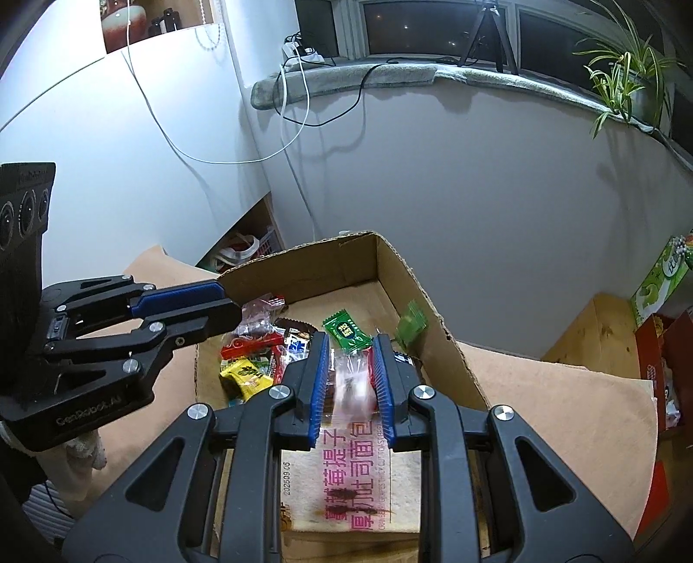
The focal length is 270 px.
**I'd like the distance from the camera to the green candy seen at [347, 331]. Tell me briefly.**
Roughly 23.0 cm.

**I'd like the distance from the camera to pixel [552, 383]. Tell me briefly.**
Maybe 17.3 cm.

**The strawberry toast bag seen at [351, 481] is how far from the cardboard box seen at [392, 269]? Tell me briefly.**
Roughly 16.9 cm.

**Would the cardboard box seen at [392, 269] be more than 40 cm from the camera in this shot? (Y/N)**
N

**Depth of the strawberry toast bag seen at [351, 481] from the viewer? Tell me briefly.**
Approximately 11.9 cm.

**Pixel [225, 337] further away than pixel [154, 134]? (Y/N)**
N

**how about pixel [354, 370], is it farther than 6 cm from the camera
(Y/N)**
Y

